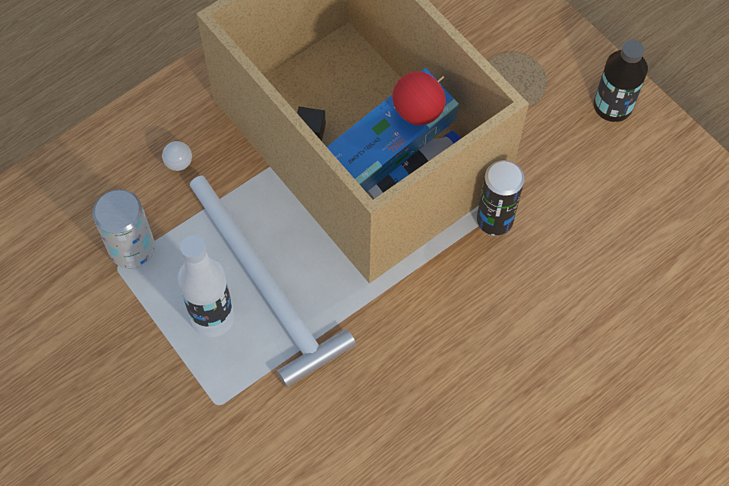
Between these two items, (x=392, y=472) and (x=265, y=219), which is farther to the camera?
(x=265, y=219)

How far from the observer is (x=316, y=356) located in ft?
5.434

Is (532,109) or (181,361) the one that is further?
(532,109)

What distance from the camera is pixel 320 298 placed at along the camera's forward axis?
67.71 inches

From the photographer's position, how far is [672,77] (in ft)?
8.698

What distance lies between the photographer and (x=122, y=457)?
162.3 cm

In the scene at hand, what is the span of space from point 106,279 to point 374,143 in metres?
0.423

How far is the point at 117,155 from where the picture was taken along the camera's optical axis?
181.6cm

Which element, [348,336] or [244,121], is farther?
[244,121]

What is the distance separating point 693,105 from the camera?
8.604 feet

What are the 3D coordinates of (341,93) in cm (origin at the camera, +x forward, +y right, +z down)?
(185.9, -3.5, -22.6)

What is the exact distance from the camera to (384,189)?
1.725 m

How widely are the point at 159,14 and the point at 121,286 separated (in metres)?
1.142

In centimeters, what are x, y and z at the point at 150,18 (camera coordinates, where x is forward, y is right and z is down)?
(270.9, -46.9, -49.2)

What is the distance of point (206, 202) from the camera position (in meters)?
1.757

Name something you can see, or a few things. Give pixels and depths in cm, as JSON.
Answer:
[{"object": "can", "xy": [124, 228], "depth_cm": 163.0}, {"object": "ball", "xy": [177, 156], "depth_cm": 177.0}]

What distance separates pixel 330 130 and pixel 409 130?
0.191 m

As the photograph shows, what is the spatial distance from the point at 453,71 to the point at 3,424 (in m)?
0.771
